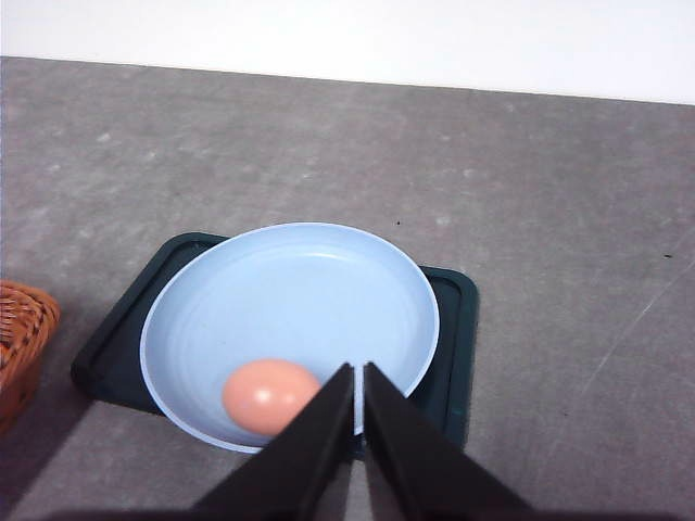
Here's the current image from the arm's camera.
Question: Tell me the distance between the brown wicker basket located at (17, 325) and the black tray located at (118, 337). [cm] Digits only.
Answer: 6.4

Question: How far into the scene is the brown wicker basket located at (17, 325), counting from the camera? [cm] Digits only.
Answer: 31.9

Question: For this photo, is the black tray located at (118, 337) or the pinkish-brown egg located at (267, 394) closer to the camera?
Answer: pinkish-brown egg

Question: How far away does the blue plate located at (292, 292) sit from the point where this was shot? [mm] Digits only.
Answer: 383

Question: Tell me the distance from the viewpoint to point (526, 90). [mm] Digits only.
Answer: 640

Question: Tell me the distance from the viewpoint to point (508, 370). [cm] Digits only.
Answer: 33.6

